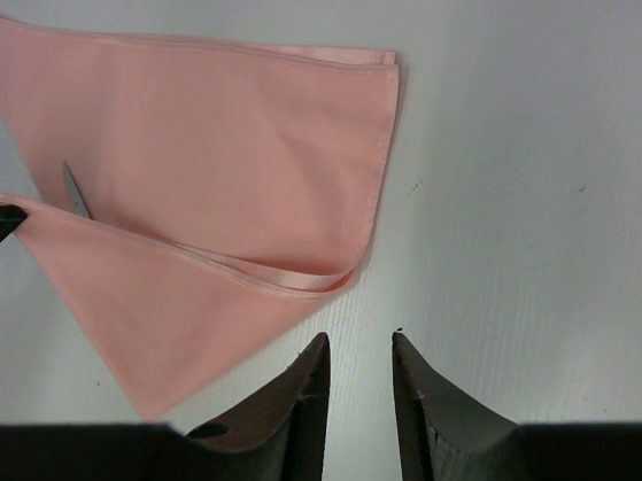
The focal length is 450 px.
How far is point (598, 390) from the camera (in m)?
0.280
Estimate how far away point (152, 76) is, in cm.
38.0
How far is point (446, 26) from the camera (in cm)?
30.1
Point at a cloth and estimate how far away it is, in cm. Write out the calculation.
Position in the image: (225, 161)
Edges: (168, 408), (200, 39)
Apparent size = sqrt((200 - 168)^2 + (408 - 39)^2) = 370 px
Physical size ≈ 31.2 cm
Depth = focal length * physical size / apparent size = 450 * 31.2 / 370 = 37.9 cm
